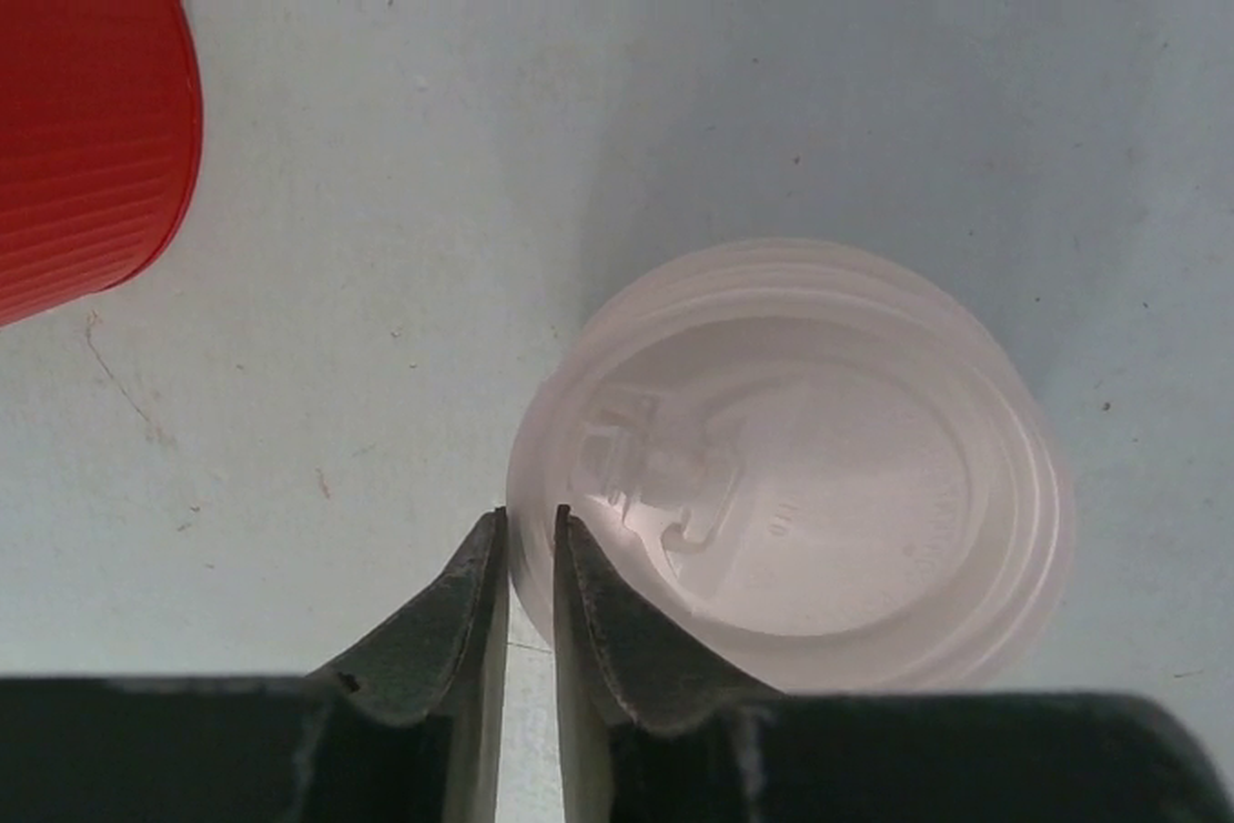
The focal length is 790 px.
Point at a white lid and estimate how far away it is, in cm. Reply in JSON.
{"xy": [785, 436], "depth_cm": 14.5}
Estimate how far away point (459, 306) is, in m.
0.176
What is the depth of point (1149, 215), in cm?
13.3
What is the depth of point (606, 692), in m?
0.069
